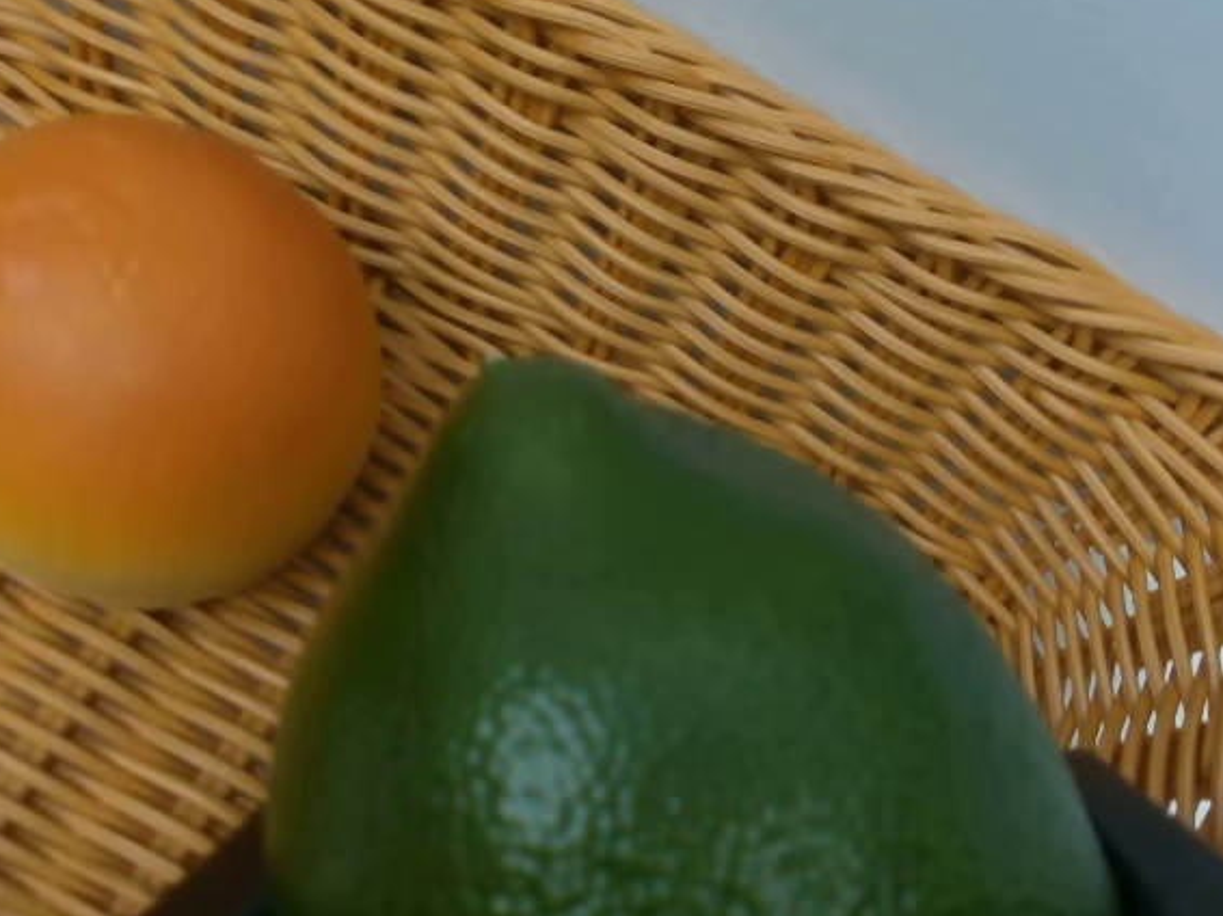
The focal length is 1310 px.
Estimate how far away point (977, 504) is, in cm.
22.0
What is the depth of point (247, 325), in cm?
17.5
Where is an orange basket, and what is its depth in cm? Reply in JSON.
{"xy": [554, 178], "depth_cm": 20.6}
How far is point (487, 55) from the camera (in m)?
0.198
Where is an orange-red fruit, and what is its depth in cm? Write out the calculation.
Position in the image: (173, 335)
Opposite edges: (172, 126), (172, 603)
Size in pixels = 603 − 126 = 477 px
Physical size ≈ 6.6 cm
Distance from the camera = focal length × physical size ÷ size in pixels = 1310 × 6.6 ÷ 477 = 18.1 cm
